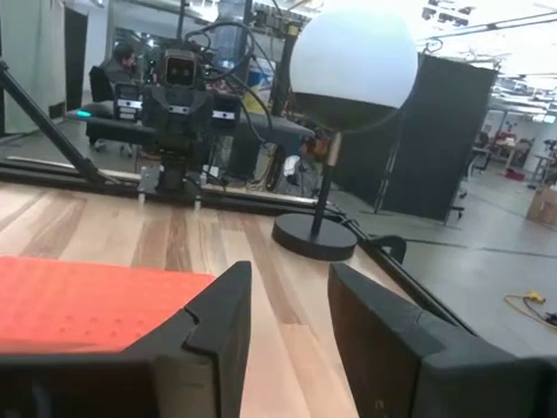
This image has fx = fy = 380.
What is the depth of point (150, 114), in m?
0.559
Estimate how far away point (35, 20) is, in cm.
368.1
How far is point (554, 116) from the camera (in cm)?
473.1
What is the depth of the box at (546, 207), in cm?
453.8
